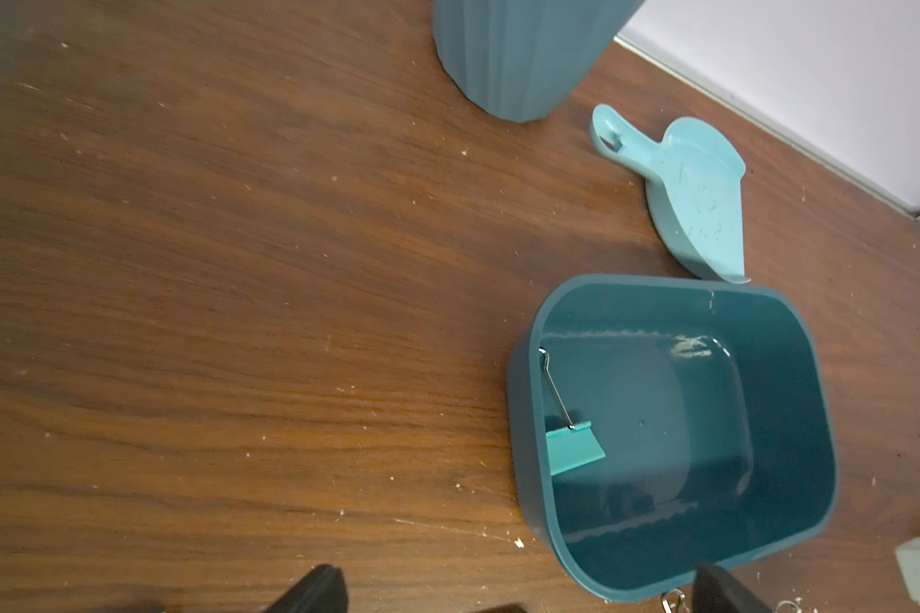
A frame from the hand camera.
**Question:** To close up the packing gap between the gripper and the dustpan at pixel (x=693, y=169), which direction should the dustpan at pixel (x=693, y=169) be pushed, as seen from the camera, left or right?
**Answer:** Left

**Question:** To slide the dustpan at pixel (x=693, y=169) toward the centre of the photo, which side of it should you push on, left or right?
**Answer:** Right

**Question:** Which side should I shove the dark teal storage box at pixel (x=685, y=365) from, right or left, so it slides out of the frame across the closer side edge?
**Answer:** Left

